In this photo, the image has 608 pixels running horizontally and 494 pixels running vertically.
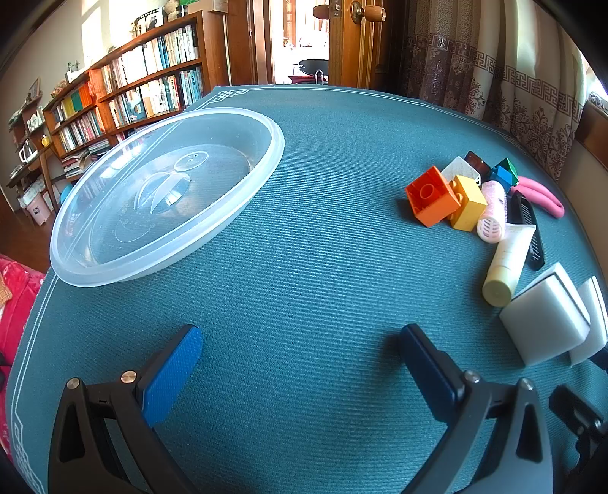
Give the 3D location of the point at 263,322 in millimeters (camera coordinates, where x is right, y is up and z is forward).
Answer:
(-18, -32, 113)

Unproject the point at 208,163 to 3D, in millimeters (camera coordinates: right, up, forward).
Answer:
(-86, 90, 195)

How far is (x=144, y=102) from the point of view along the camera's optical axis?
2.777ft

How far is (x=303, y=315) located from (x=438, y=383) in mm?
72

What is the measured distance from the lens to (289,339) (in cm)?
10.8

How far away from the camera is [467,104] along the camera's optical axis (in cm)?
38.8

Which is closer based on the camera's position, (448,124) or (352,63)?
(448,124)

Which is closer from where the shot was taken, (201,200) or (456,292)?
(456,292)

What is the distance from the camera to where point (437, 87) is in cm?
44.9

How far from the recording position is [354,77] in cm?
47.6

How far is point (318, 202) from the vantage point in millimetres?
163

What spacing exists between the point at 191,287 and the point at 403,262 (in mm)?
126

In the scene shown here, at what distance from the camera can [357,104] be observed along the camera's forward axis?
0.315 metres

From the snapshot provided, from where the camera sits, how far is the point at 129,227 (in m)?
0.153

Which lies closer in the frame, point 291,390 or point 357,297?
point 291,390

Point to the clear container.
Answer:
(167, 186)

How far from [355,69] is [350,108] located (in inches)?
13.01

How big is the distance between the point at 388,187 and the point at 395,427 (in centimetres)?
16.9
